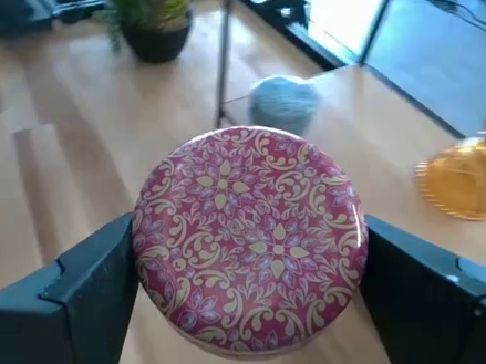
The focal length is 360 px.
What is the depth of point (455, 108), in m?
1.837
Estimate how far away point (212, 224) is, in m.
0.090
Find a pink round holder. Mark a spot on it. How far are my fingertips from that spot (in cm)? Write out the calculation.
Where the fingertips would meet: pixel (252, 227), depth: about 10.9 cm
Pink round holder: pixel (250, 231), depth: about 8.8 cm
Forward = object depth - fingertip depth = 8.8 - 10.9 = -2.1 cm
Right of the fingertips: about -0.2 cm
Down from the fingertips: about -0.2 cm
Distance = sqrt(forward^2 + right^2 + down^2) = sqrt((-2.1)^2 + (-0.2)^2 + (-0.2)^2) = 2.1 cm
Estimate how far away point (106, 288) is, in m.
0.075
